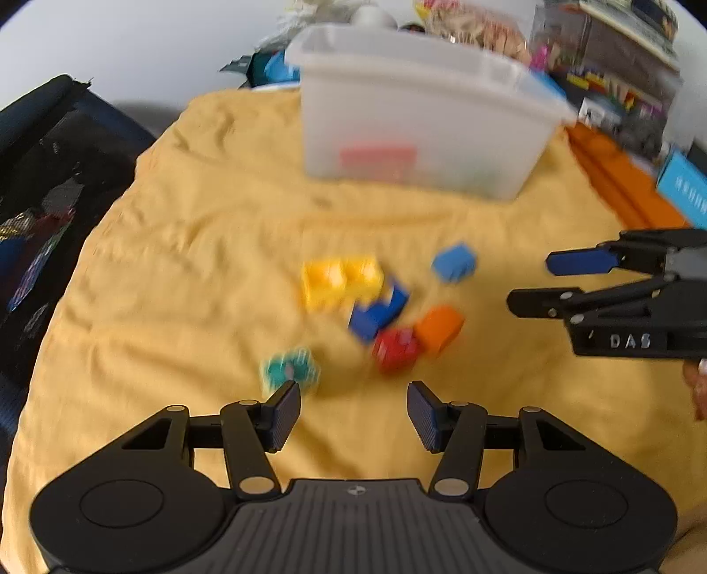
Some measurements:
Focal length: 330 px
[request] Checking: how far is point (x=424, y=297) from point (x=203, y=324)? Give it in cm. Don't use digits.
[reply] fifteen centimetres
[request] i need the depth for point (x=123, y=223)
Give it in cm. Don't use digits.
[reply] twenty-four centimetres
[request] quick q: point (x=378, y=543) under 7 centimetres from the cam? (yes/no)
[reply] yes
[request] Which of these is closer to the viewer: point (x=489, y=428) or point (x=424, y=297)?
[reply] point (x=489, y=428)
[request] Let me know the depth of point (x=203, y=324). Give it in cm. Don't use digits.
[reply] nineteen centimetres
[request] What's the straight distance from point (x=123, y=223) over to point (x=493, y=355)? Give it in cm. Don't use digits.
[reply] thirty-two centimetres
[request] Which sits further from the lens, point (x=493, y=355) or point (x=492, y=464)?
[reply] point (x=493, y=355)
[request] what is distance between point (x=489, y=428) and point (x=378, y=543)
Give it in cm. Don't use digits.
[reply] six centimetres
